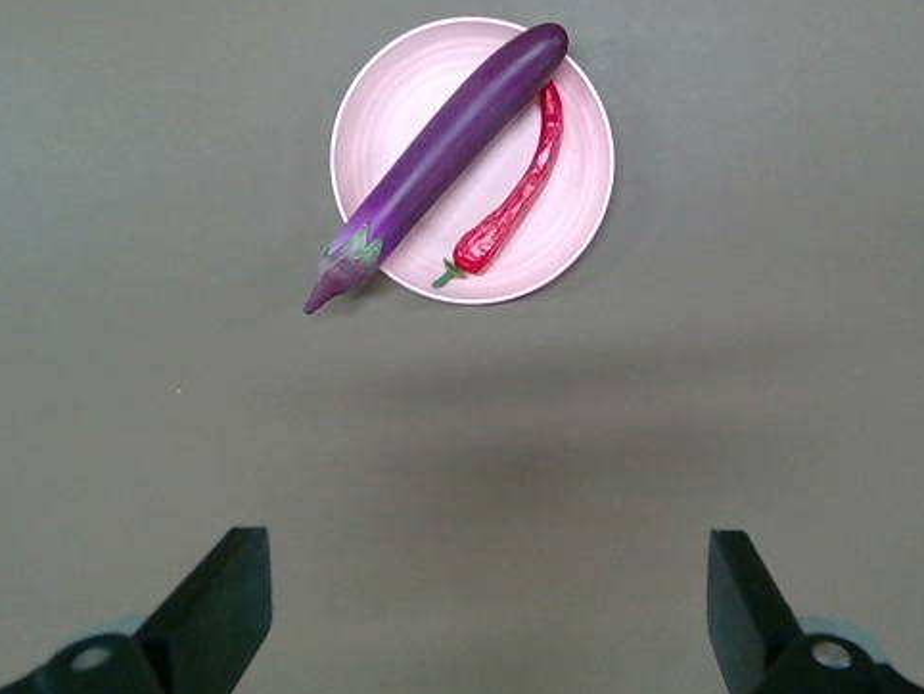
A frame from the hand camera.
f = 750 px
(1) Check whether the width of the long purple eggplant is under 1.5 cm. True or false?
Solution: False
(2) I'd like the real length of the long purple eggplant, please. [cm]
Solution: 24.4
